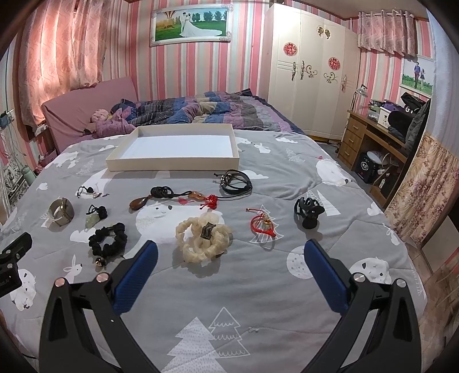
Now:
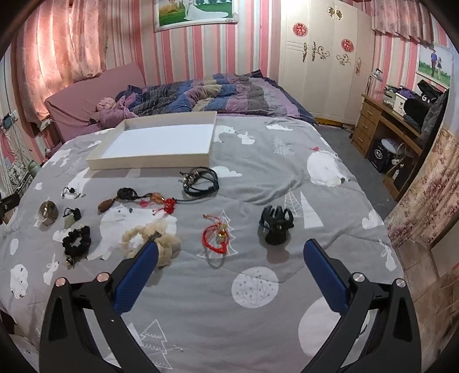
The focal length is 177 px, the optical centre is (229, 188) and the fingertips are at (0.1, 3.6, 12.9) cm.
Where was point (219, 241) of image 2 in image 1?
[266, 228]
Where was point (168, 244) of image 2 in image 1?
[224, 232]
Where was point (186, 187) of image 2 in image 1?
[223, 185]
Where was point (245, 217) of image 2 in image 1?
[281, 210]
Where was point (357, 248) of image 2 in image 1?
[368, 229]
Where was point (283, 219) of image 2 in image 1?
[315, 205]
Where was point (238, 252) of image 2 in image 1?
[284, 236]
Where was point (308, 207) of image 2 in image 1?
[326, 201]
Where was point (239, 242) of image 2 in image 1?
[282, 228]
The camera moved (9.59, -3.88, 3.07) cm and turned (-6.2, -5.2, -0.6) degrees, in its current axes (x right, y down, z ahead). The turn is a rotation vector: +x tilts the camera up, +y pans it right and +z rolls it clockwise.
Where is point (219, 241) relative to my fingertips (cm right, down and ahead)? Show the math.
Match in image 1: (266, 228)
Lens distortion: small
Corrected for the turn = (266, 228) rotated by (6.2, 5.2, 0.6) degrees = (282, 209)
Disparity in x = 282 - 219 = 63 px
Pixels from centre = 282 - 229 = 53 px
Depth = (focal length * move right - pixels from centre * move ahead) / disparity = (177 * 9.59 - 53 * 3.07) / 63 = (1697.43 - 162.71) / 63 = 1534.72 / 63 = 24.4 cm
Right of the camera ~ -1.4 cm
Down from the camera ~ 7.6 cm
Offset = (right, down, depth) - fingertips = (-1.4, 7.6, 24.4) - (0.1, 3.6, 12.9) = (-1.5, 4.0, 11.5) cm
Between the fingers? no
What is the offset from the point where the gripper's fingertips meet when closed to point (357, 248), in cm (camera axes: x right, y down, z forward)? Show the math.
Match in image 1: (368, 229)
Lens distortion: too large to triangulate
Estimated depth ~ 21.8 cm
Right of the camera ~ 20.6 cm
Down from the camera ~ 9.6 cm
Offset = (right, down, depth) - fingertips = (20.6, 9.6, 21.8) - (0.1, 3.6, 12.9) = (20.5, 6.0, 8.9) cm
Between the fingers? no
